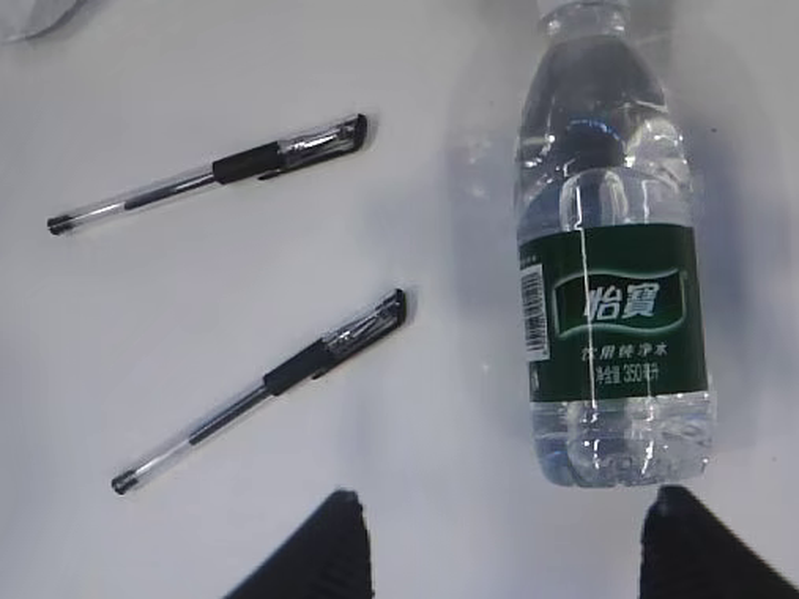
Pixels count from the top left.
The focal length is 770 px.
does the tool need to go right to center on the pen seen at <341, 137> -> No.
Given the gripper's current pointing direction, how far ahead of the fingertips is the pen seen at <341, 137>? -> 22.0cm in the pointing direction.
